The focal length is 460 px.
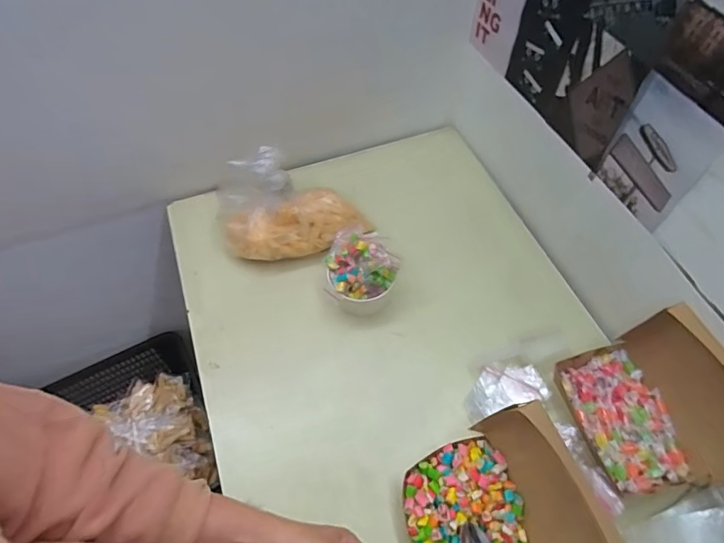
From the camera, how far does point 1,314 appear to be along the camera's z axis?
3.178 ft

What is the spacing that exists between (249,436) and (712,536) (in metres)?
0.57

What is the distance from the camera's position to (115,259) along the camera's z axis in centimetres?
97.4

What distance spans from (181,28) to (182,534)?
0.65 m

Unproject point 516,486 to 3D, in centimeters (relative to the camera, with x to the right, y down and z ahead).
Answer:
(18.8, 26.2, 56.2)

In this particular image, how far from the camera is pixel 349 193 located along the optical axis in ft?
2.91

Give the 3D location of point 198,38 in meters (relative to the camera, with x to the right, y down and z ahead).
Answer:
(-0.247, -0.353, 0.693)

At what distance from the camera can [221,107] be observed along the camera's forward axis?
787mm

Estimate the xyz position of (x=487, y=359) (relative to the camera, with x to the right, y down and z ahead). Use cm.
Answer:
(18.4, 13.0, 67.7)

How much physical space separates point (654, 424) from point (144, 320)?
1051 millimetres

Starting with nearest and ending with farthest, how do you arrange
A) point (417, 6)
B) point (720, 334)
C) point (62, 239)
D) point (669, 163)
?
point (669, 163) < point (720, 334) < point (417, 6) < point (62, 239)

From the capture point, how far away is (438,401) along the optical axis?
0.65 meters

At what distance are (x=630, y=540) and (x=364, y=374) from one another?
383mm

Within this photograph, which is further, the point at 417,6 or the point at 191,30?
the point at 417,6

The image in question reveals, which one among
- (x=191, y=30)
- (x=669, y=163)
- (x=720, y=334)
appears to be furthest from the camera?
(x=191, y=30)

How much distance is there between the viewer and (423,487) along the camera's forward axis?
1.823ft

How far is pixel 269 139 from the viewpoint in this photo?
86.3 cm

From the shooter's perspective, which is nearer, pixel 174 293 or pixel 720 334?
pixel 720 334

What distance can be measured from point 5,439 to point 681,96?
0.67 metres

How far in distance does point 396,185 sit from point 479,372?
1.311 ft

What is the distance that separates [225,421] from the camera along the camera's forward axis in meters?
0.64

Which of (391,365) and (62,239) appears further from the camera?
(62,239)

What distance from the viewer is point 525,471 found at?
0.56 meters
